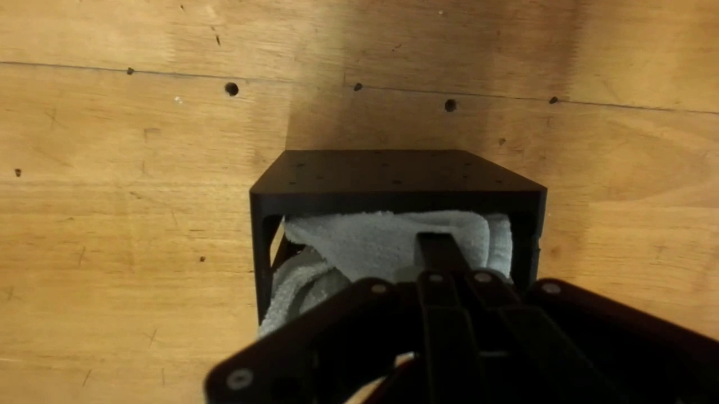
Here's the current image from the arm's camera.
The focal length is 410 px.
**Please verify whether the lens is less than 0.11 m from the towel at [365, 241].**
No

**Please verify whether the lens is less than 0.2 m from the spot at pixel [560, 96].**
No

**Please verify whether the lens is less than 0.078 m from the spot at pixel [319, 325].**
No

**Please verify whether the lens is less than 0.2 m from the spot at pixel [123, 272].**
No

